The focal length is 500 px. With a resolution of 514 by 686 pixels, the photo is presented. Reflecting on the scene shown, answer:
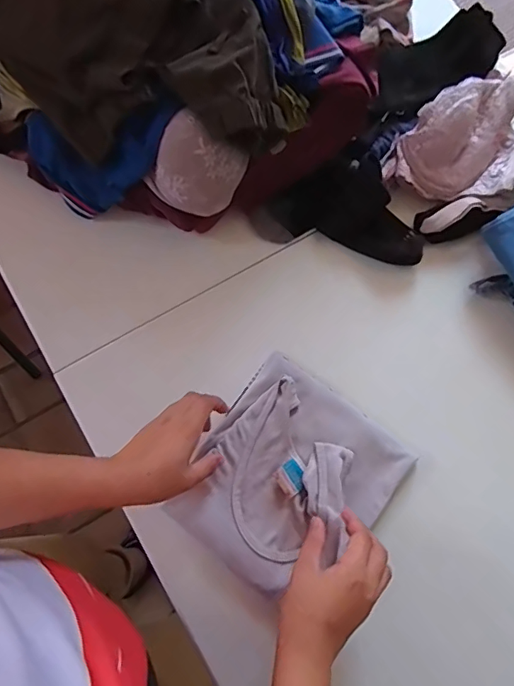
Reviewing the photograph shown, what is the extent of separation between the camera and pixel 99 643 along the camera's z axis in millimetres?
346

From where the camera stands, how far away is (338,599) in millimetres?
422

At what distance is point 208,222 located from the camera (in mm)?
603

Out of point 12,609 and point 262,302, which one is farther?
point 262,302

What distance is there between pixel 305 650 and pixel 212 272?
41.5 cm

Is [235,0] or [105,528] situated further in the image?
[105,528]

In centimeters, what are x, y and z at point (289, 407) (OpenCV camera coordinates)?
(3.7, 7.3, 56.8)

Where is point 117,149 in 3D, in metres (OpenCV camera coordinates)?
(-0.151, -0.210, 0.541)

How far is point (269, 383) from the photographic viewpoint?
0.577 m

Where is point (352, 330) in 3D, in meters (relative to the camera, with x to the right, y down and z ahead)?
(0.119, -0.015, 0.621)

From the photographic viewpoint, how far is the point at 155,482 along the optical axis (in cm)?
45.7

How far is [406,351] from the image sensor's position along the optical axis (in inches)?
24.43

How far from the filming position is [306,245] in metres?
0.639

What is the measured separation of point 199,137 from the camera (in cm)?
51.2

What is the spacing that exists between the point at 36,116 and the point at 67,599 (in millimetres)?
512

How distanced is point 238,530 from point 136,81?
47.4cm

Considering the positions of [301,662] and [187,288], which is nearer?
[301,662]

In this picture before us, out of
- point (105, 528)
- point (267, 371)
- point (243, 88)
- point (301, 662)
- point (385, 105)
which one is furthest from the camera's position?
point (105, 528)

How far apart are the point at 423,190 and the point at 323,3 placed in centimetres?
24.5

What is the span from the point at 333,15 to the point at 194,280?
1.120 feet

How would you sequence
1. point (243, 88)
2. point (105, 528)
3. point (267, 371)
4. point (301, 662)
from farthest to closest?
point (105, 528), point (267, 371), point (243, 88), point (301, 662)

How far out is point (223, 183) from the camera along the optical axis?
549 millimetres

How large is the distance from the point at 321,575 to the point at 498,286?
41.2 cm
